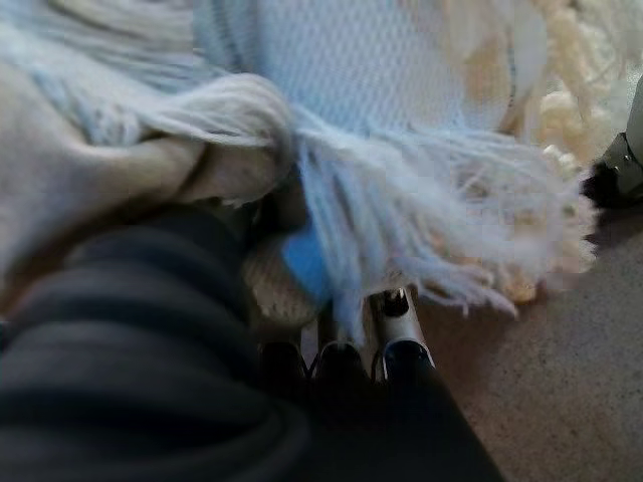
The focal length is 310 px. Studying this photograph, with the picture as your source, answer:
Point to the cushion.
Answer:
(402, 99)

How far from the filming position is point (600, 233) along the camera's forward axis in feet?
1.11

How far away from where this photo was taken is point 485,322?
335mm

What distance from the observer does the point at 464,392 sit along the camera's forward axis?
1.052 feet
